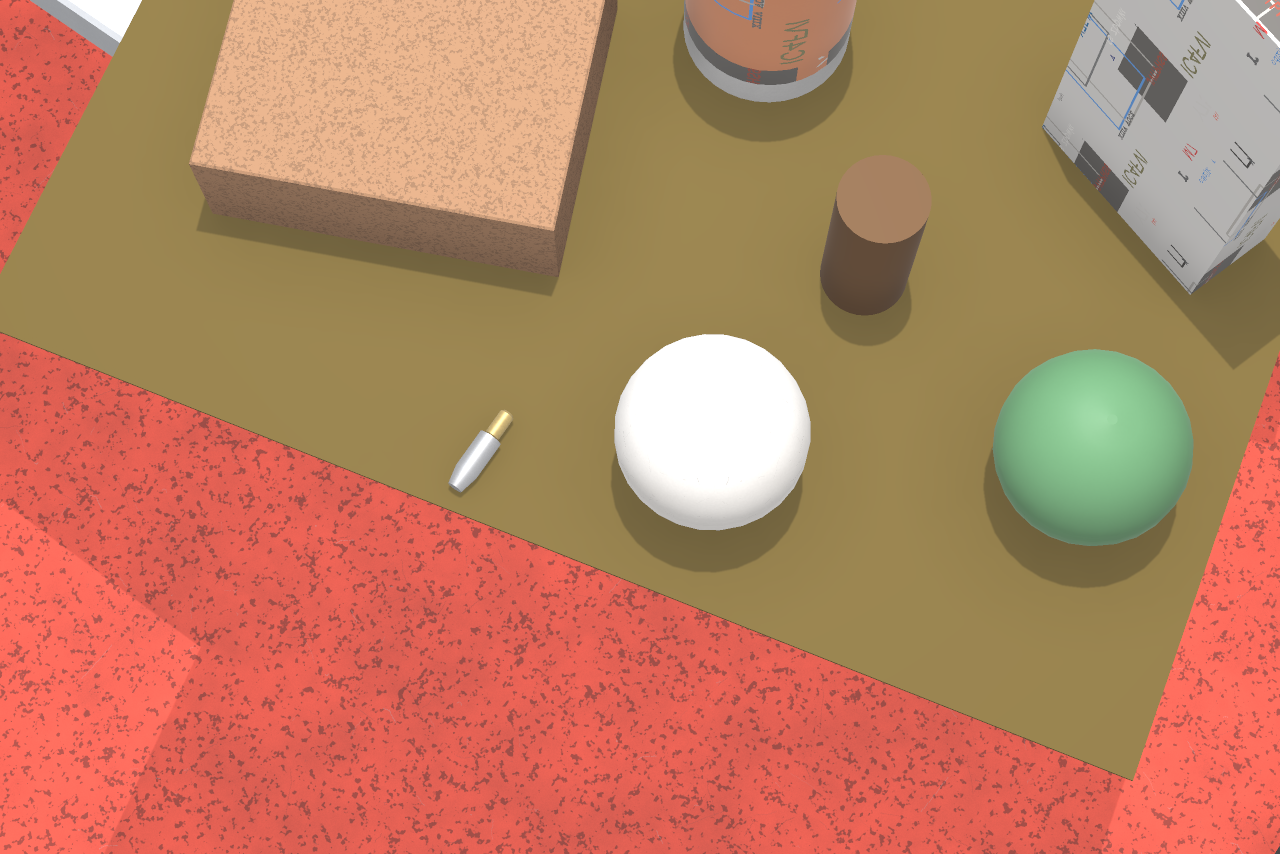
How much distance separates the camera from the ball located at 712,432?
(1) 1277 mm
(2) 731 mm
(2)
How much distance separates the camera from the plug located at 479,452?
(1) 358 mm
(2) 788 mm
(2)
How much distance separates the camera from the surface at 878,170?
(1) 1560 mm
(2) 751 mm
(2)
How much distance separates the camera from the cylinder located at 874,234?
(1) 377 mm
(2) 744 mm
(2)
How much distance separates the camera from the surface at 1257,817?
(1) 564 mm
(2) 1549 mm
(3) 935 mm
(2)
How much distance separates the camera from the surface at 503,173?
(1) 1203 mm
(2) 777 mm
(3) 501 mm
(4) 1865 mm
(2)
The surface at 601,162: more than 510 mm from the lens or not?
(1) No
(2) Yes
(2)
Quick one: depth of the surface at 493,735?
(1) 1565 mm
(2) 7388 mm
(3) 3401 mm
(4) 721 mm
(1)
